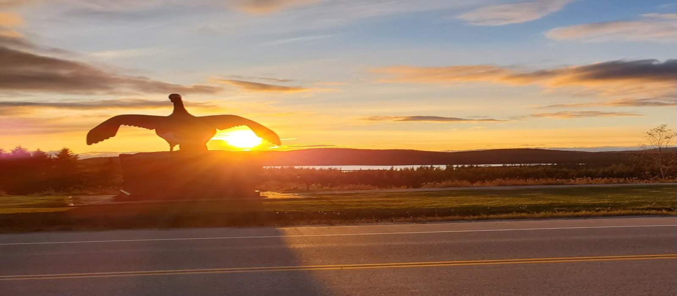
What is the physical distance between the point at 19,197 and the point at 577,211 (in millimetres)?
24058

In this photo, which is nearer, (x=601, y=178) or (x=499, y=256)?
(x=499, y=256)

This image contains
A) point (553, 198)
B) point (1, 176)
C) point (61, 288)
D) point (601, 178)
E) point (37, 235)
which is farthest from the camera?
point (1, 176)

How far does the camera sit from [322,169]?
5253 cm

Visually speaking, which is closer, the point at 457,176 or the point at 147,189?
the point at 147,189

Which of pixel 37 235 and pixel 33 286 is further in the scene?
pixel 37 235

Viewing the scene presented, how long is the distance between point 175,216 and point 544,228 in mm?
10159

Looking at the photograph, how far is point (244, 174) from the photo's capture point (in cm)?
2384

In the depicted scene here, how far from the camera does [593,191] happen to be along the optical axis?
2536 centimetres

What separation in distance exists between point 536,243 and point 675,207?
9.86 meters

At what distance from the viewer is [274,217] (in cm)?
1678

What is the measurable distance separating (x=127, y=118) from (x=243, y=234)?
1266cm

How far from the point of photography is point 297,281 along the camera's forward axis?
25.6 ft

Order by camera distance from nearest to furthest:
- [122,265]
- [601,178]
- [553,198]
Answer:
1. [122,265]
2. [553,198]
3. [601,178]

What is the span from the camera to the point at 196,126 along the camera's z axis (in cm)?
2383

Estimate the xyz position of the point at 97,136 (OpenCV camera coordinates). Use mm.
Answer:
(-9479, -466, 22797)

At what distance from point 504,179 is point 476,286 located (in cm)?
3301

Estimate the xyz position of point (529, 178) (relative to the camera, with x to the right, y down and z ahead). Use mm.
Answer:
(14185, 2267, 43125)

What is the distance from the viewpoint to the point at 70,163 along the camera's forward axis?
4669cm

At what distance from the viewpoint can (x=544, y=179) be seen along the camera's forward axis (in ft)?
117

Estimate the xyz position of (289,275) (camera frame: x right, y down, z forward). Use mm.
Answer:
(-700, 1808, 8227)

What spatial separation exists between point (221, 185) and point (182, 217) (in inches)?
264

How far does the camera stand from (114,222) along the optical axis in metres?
16.3
